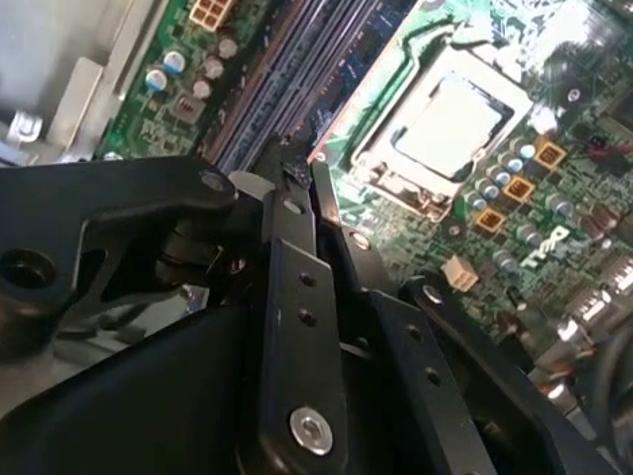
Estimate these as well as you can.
Find the depth of the spot at pixel (463, 242).
25.7 cm
Judge whether the spot at pixel (450, 298) lies more than 6.4 cm away from the camera. Yes or no?
yes
Check: the spot at pixel (239, 386) nearer than 12 cm to camera? Yes or no?
yes
Compare the depth of the spot at pixel (595, 255) and the spot at pixel (165, 277); which is closer to the camera?
the spot at pixel (165, 277)
